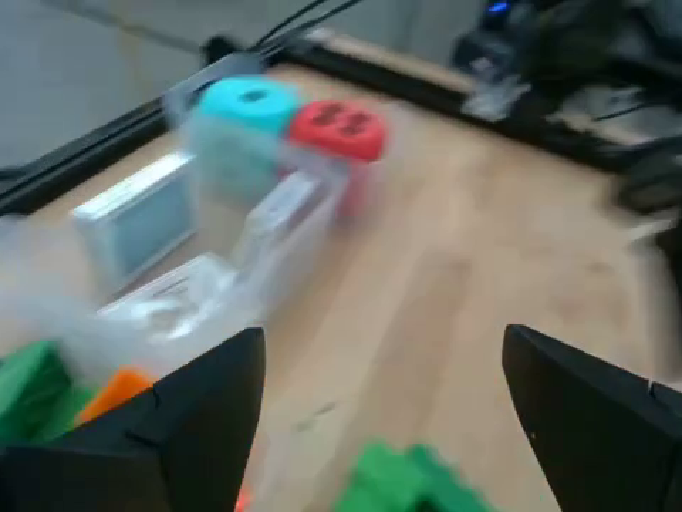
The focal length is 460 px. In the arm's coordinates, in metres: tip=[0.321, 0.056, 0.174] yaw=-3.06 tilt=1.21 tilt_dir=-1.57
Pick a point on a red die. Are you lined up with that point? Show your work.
Red die: pixel (337, 127)
Going straight down, the gripper lands: below the image
Gap right in the image ≈ 0.004 m
Gap up in the image ≈ 0.294 m
Image right, in the arm's axes = (cos(yaw), sin(yaw)) = (cos(-3.06), sin(-3.06)) = (-0.997, -0.082)
Image up, in the arm's axes = (-sin(yaw), cos(yaw)) = (0.082, -0.997)
Move = gap right × image right + gap up × image up = 0.004 × (-0.997, -0.082) + 0.294 × (0.082, -0.997) = (0.020, -0.293) m
Goal = tip + move = (0.321, 0.056) + (0.020, -0.293) = (0.341, -0.237) m
Length of the move = √(0.020² + (-0.293)²) = 0.294 m
Lined up (within 0.02 m)? 0.294 ≥ 0.02, so no
